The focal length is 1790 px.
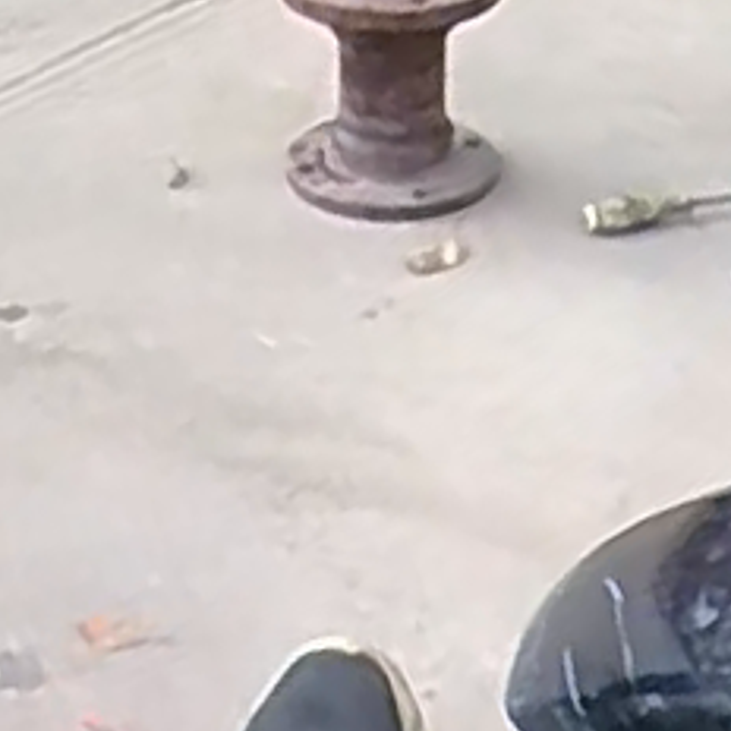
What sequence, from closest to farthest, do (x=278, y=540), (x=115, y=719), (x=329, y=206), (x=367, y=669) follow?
(x=367, y=669) < (x=115, y=719) < (x=278, y=540) < (x=329, y=206)

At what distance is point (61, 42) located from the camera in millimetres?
1774

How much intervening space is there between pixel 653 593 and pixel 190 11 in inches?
51.32

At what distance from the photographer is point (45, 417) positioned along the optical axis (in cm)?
130.4

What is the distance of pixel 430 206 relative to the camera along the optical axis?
1524 mm

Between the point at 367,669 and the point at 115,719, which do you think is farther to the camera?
the point at 115,719

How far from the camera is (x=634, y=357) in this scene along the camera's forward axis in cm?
124.9

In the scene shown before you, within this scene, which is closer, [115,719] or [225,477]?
[115,719]

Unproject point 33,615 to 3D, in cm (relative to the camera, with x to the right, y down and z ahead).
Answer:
(-20.5, 15.4, 111.7)

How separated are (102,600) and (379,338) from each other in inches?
12.55

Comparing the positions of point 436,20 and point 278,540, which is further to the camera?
point 436,20

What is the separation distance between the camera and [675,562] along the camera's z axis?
1.968ft

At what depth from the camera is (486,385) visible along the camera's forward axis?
1.284m

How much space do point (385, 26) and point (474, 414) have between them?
0.338m

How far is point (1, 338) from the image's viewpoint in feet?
4.569

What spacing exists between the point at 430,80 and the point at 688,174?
0.820 ft

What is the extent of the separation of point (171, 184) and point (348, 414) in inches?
15.41

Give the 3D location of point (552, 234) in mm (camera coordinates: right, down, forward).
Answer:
(155, -108, 1478)

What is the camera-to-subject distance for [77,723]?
1042 millimetres

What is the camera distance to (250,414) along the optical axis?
4.168 feet

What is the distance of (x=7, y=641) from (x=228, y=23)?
2.754 ft

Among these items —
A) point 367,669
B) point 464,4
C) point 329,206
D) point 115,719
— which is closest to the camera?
point 367,669

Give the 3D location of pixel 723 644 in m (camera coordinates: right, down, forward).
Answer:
(0.120, 0.093, 0.603)
